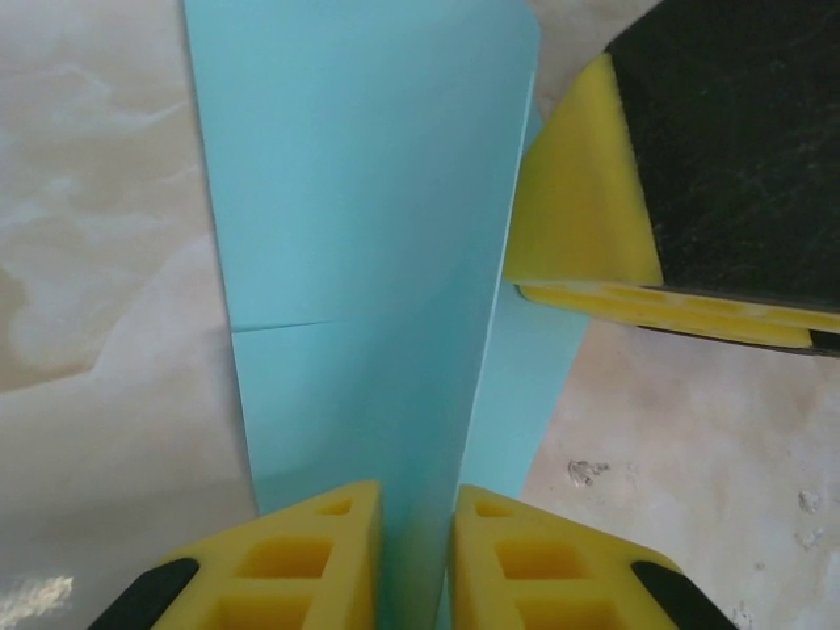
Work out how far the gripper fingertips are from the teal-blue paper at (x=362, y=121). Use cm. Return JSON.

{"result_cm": 9.1}

